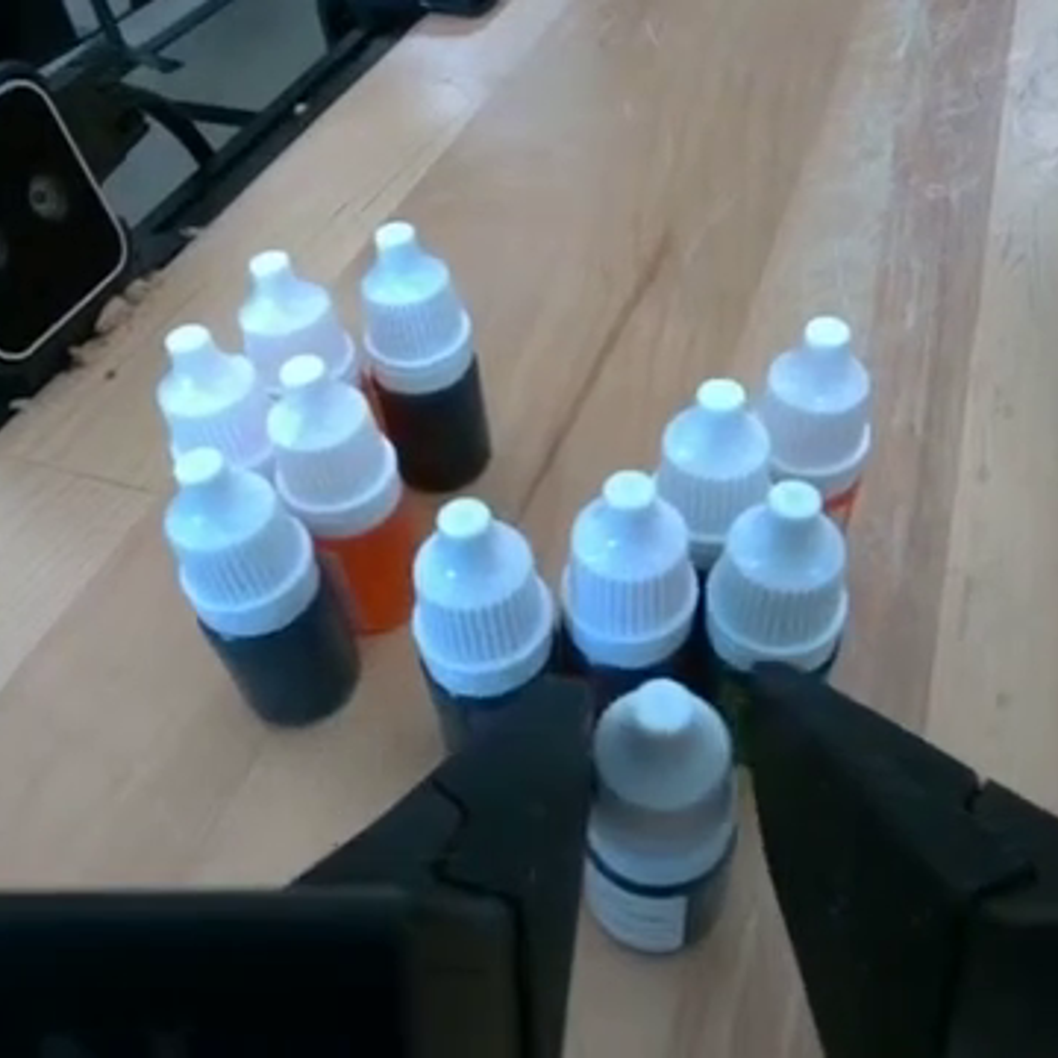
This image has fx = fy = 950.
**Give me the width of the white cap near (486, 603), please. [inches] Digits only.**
0.7

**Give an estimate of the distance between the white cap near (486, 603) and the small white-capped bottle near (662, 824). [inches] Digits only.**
1.2

